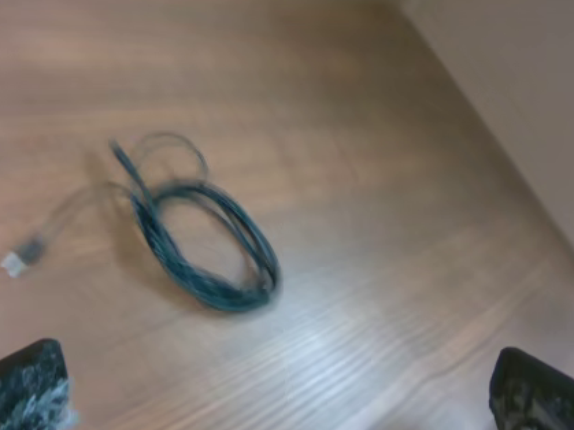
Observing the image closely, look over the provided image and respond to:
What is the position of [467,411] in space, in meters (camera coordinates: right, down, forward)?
(0.201, 0.219, 0.496)

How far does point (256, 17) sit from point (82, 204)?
422 millimetres

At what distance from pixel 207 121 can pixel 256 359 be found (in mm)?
265

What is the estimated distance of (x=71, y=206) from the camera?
14.62 inches

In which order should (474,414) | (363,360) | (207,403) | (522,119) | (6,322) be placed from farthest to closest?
(522,119) > (474,414) > (363,360) > (207,403) > (6,322)

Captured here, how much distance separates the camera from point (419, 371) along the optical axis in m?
0.487

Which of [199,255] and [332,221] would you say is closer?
[199,255]

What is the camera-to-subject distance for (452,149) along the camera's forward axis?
0.779 meters

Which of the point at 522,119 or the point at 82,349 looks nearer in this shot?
the point at 82,349

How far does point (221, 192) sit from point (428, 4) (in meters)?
0.747

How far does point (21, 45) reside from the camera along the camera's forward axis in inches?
16.55

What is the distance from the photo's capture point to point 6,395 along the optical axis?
7.5 cm

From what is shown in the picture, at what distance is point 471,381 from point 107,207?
17.53 inches

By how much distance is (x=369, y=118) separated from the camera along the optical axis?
68.5cm

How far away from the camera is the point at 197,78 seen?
0.527 metres

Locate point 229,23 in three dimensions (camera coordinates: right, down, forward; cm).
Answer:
(-8.0, -26.7, 61.4)

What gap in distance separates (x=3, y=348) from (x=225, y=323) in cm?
16.7

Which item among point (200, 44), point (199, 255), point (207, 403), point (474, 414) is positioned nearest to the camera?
point (207, 403)

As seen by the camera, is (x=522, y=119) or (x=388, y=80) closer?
(x=388, y=80)

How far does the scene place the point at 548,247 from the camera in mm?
790

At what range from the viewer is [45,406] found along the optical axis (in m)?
0.088

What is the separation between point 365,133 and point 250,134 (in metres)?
0.207

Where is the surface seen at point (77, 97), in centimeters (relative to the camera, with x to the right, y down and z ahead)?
(-20.3, -11.3, 42.5)
